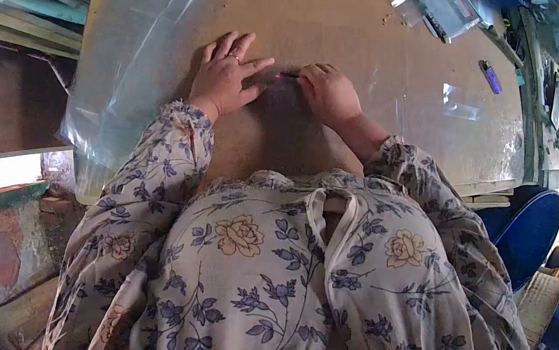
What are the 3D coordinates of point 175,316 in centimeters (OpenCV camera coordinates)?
(-6.3, 8.8, 14.1)

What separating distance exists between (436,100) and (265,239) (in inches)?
17.76

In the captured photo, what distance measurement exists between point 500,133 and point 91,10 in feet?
3.08

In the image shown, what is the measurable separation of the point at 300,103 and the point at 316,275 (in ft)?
1.03

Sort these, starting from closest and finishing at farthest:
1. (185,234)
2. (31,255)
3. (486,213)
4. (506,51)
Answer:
(185,234) < (506,51) < (486,213) < (31,255)

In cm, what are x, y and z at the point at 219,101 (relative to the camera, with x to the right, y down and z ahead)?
(-8.8, -10.8, 38.1)

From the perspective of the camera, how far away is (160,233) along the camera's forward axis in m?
0.24

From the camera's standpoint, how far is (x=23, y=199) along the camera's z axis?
40.08 inches

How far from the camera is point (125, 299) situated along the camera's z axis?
0.477 feet

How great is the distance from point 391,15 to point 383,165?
1.067 ft

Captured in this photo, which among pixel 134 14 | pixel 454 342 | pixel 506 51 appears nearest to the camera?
pixel 454 342

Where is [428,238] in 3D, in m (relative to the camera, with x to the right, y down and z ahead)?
(0.125, 0.054, 0.196)

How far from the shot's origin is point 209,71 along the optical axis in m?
0.39

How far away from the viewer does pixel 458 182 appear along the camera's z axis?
0.47m

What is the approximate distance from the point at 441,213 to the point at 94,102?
563 mm

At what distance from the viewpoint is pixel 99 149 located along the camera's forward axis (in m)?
0.40

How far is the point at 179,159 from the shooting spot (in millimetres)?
309

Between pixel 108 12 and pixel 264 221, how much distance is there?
1.681 ft

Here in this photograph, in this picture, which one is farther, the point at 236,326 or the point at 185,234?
the point at 185,234

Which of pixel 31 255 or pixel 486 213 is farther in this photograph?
pixel 31 255

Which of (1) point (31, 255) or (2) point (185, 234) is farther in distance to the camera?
(1) point (31, 255)

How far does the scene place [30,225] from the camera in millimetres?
1087

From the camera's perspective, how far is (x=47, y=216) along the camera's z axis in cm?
123.2
